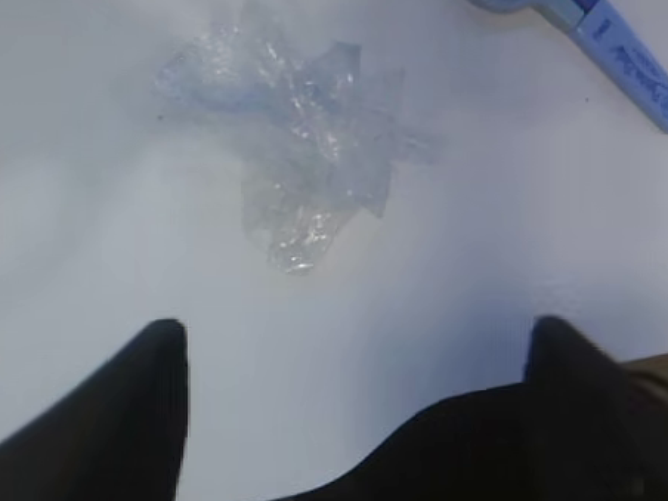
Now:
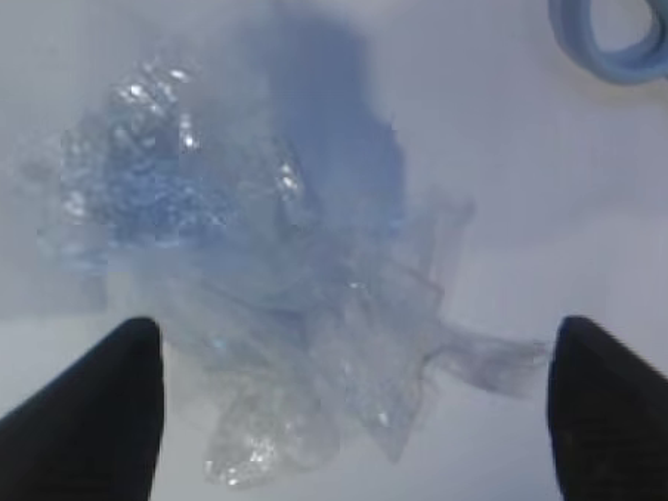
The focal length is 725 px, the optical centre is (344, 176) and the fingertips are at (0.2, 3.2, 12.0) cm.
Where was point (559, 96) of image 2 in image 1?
[464, 25]
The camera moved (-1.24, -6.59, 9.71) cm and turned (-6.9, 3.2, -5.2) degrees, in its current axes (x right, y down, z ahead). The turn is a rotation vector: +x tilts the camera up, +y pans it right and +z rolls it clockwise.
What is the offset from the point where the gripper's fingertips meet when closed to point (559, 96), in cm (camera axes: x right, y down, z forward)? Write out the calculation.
Same point in image 1: (464, 25)
Lens distortion: small
Corrected for the turn = (464, 25) rotated by (6.9, -3.2, 5.2) degrees = (443, -57)
Shift in y = -57 − 96 = -153 px
Pixels from centre = -57 − 176 = -233 px
Depth = (focal length × move down − pixels from centre × move ahead) ÷ shift = (725 × (-6.59) − (-233) × 9.71) ÷ (-153) = (-4777.75 − (-2262.43)) ÷ (-153) = -2515.32 ÷ (-153) = 16.4 cm
Right of the camera = (x − centre x) × depth ÷ focal length = (559 − 344) × 16.4 ÷ 725 = 4.9 cm
Down from the camera = (y − centre y) × depth ÷ focal length = (96 − 176) × 16.4 ÷ 725 = -1.8 cm
From the fingertips = (right, down, depth) − fingertips = (4.9, -1.8, 16.4) − (0.2, 3.2, 12.0) = (4.7, -5.0, 4.4) cm
Is that point where the fingertips would close? no
